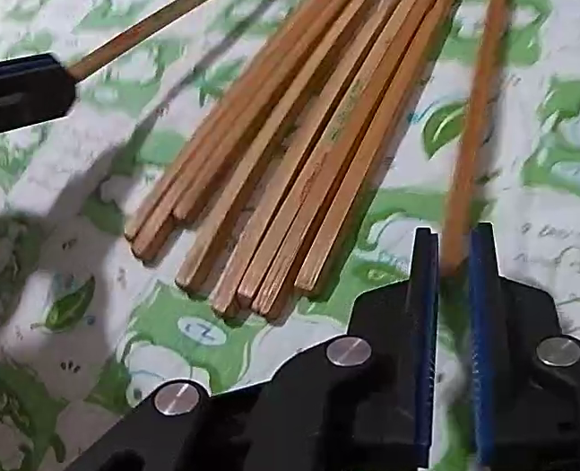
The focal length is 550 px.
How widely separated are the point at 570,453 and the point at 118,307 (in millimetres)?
136

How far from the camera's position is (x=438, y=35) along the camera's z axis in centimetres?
17.8

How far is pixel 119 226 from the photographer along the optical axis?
0.185 m

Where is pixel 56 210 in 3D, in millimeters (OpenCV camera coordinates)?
(-91, -5, 200)

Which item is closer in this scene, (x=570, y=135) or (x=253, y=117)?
(x=570, y=135)

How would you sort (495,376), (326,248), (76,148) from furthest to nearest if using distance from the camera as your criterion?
(76,148) → (326,248) → (495,376)

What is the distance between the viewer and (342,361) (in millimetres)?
85

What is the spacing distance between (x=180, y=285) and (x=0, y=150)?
13.8 cm

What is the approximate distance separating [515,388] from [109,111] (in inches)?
7.55

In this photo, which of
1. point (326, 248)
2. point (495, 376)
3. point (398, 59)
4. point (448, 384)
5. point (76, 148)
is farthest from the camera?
point (76, 148)

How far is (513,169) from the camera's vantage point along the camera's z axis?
14.3 centimetres

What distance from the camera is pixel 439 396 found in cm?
12.2

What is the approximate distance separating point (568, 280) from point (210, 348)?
9.5cm

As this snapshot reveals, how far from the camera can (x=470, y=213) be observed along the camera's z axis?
0.466ft

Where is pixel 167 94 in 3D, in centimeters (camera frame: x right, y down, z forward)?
(-5.0, -5.2, 21.0)

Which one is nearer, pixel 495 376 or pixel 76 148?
pixel 495 376

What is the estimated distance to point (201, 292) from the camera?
161 mm

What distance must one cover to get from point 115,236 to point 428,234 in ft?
0.364

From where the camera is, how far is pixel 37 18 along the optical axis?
293 millimetres

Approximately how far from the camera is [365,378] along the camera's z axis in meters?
0.083

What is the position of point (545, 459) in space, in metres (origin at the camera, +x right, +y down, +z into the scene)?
(0.033, 0.034, 0.069)

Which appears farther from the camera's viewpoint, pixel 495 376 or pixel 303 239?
pixel 303 239

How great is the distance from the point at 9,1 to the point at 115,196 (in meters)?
0.236
